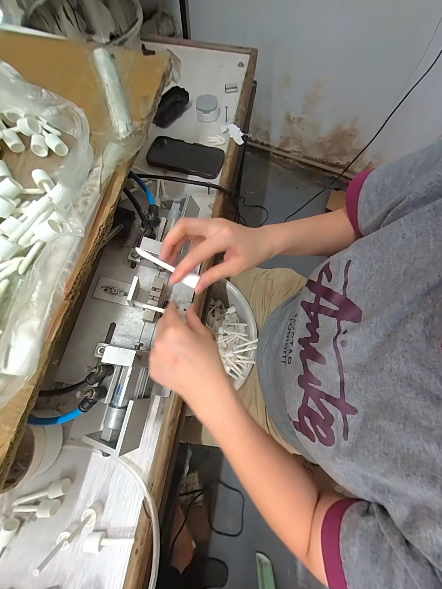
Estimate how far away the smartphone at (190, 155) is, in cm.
48.1
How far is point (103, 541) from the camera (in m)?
0.285
